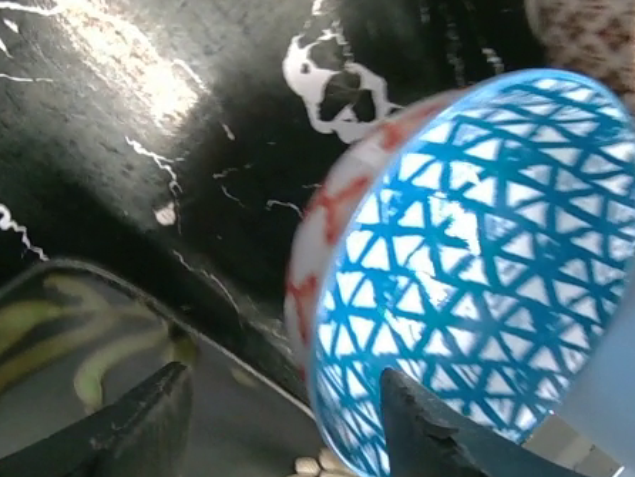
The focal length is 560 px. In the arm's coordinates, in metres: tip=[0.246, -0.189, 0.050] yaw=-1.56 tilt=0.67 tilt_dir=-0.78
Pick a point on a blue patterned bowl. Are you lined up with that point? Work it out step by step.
Blue patterned bowl: at (479, 276)
Spot straight below the gripper: (232, 324)
Error right in the image ≈ 0.084 m
Error up in the image ≈ 0.009 m
Image right, in the arm's axes = (cos(yaw), sin(yaw)) = (cos(-1.56), sin(-1.56)) = (0.011, -1.000)
Image up, in the arm's axes = (-sin(yaw), cos(yaw)) = (1.000, 0.011)
Move = error right × image right + error up × image up = 0.084 × (0.011, -1.000) + 0.009 × (1.000, 0.011) = (0.010, -0.084) m
New position = tip + move = (0.246, -0.189) + (0.010, -0.084) = (0.256, -0.273) m
Length of the move = √(0.010² + (-0.084)²) = 0.085 m
Lined up (within 0.02 m)? 0.085 ≥ 0.02, so no
